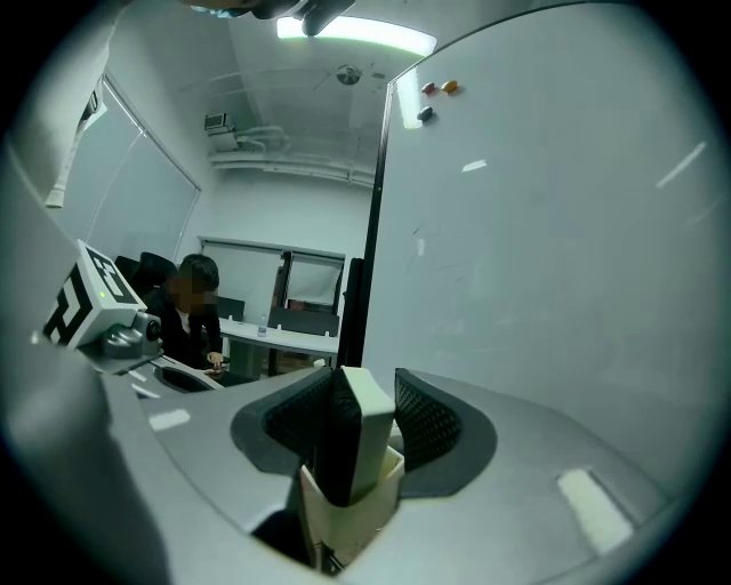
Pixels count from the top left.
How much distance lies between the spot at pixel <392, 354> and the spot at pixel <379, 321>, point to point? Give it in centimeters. ~4.2cm
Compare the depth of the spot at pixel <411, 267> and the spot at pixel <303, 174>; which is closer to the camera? That's the spot at pixel <411, 267>.
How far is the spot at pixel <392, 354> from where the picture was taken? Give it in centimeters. That's 17.8cm.
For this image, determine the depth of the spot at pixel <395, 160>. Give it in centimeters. I'd say 23.8cm.
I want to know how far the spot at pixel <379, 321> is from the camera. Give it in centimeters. 20.3cm.
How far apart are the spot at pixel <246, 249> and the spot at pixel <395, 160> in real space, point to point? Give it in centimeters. Just about 244.6cm.
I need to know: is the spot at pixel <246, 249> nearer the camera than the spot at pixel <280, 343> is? No.
